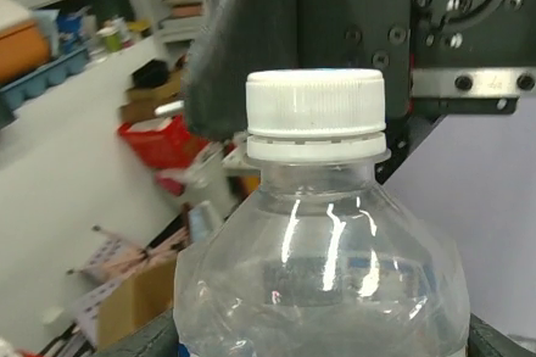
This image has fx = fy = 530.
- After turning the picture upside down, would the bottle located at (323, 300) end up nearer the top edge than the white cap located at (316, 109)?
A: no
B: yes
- B
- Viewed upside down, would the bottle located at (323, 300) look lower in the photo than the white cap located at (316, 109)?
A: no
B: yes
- A
